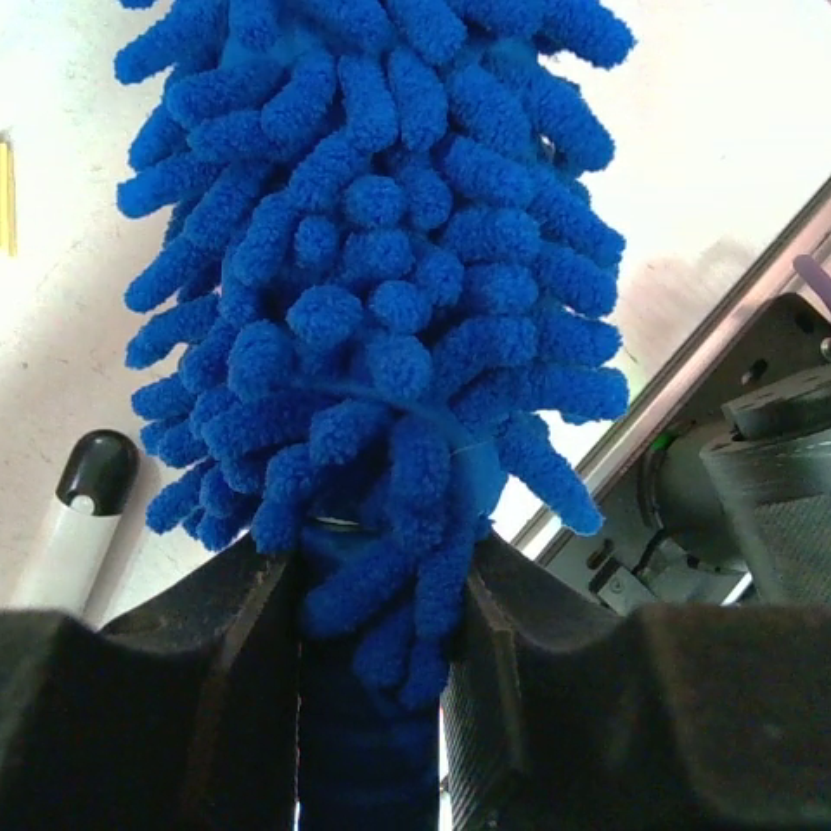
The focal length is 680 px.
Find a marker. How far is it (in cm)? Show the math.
Location: (101, 468)
Edge pixels: (48, 512), (111, 537)
Apparent span = √((111 - 48)² + (537 - 512)²) = 68 px
Physical span ≈ 2.7 cm
Distance from the camera = focal length × physical span / apparent span = 680 × 2.7 / 68 = 27.0 cm
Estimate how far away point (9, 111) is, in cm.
30.3
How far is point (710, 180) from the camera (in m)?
0.327
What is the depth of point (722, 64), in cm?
33.5
